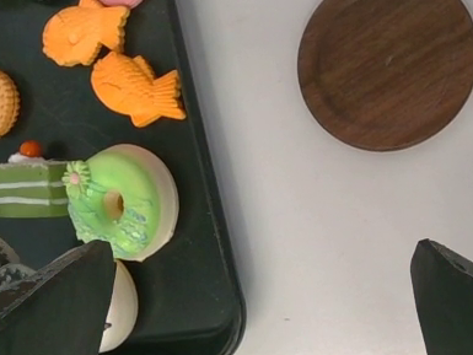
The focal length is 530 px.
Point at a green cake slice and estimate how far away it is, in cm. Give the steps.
Position in the image: (20, 186)
Edge pixels: (20, 161), (23, 218)
Size in pixels = √((23 - 20)² + (218 - 161)²) = 57 px
Actual size ≈ 3.5 cm
Distance = focal length × actual size / size in pixels = 530 × 3.5 / 57 = 32.5 cm
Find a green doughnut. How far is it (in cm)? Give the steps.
Position in the image: (121, 189)
Edge pixels: (104, 151), (143, 260)
Size in pixels = √((143 - 104)² + (260 - 151)²) = 116 px
Actual size ≈ 6.6 cm
Distance = focal length × actual size / size in pixels = 530 × 6.6 / 116 = 30.2 cm
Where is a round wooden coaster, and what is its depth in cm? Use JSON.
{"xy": [388, 42], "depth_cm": 25.9}
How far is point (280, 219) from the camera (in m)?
0.295
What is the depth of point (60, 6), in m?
0.342
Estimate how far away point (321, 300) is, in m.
0.290
